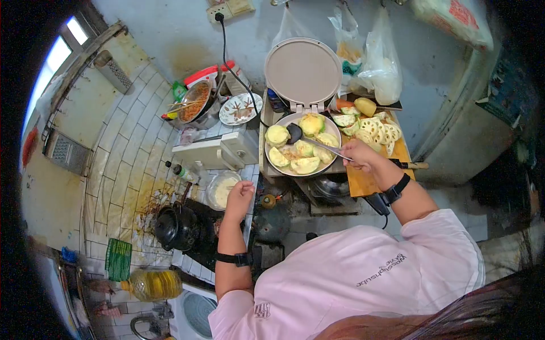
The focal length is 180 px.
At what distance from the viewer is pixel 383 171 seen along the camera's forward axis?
0.39 meters

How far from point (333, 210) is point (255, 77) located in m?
1.08

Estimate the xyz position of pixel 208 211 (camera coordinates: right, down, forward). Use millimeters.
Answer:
(-370, 164, 768)

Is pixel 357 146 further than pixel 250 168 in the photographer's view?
No

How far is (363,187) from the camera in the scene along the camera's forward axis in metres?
0.55

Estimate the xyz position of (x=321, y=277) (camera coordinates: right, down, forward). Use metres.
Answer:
(0.060, 0.170, 0.258)

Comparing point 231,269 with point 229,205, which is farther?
point 229,205

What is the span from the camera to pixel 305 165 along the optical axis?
0.57 meters

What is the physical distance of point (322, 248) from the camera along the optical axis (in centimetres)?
37.7

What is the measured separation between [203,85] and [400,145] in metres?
0.86

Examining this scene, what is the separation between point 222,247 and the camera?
0.40 m

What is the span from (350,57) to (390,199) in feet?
1.64

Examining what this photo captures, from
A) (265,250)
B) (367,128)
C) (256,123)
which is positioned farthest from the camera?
(265,250)

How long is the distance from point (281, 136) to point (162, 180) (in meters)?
0.66

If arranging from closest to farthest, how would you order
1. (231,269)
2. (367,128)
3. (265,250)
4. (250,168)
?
(231,269) < (367,128) < (250,168) < (265,250)

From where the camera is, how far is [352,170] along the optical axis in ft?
1.87

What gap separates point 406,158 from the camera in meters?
0.54

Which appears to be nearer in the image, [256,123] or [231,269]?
[231,269]

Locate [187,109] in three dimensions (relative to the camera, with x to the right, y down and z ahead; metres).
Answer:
(-0.435, -0.299, 0.641)

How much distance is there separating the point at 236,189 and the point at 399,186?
0.43m

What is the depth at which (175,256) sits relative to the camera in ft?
2.46

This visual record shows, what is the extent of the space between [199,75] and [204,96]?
125 millimetres

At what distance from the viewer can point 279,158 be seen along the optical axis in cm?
60.0
